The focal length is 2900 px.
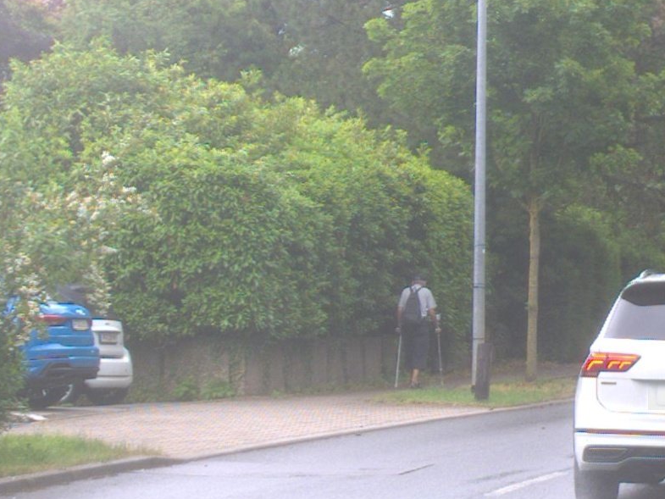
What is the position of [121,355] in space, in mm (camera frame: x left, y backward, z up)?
(2403, -33238, -1206)

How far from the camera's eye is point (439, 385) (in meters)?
39.2

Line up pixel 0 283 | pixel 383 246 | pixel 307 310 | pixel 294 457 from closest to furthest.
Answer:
1. pixel 0 283
2. pixel 294 457
3. pixel 307 310
4. pixel 383 246

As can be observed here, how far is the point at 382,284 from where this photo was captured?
41.8m

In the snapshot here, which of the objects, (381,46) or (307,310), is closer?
(307,310)

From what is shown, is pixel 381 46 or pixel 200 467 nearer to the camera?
pixel 200 467

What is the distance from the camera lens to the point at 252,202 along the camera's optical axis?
37.2 metres

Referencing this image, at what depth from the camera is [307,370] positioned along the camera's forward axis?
1549 inches

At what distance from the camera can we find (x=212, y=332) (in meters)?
37.7

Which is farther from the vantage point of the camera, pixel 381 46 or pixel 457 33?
pixel 381 46

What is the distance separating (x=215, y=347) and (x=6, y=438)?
14.7 m

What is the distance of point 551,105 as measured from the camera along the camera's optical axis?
4208 centimetres

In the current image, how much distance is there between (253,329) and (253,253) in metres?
1.00

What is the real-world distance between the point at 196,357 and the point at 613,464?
19783 mm

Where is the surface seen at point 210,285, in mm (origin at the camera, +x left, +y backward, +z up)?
(1574, -37466, -464)

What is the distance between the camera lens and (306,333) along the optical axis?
38.5 metres

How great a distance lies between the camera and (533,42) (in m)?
41.4

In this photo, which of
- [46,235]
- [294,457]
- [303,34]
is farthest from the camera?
[303,34]

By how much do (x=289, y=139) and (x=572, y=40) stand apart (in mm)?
4412

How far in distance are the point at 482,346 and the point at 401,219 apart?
5.44 metres

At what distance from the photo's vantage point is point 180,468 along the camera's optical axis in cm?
2405

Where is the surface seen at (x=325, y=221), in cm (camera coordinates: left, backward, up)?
(9, -3842, 36)

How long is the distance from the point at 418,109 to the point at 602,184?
3.29m
